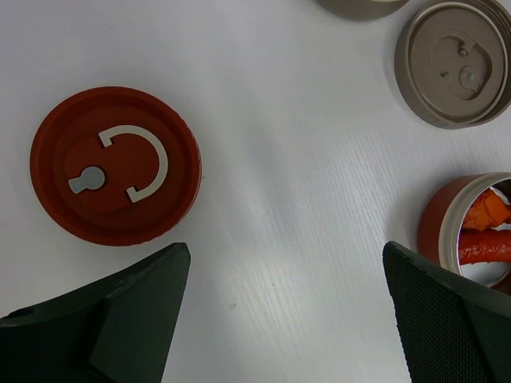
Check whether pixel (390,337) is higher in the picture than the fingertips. no
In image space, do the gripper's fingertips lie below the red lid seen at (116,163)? yes
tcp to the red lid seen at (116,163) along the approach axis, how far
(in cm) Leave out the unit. 10
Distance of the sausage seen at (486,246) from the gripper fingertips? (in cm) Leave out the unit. 21
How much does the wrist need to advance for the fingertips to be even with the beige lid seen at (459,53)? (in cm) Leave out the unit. 22
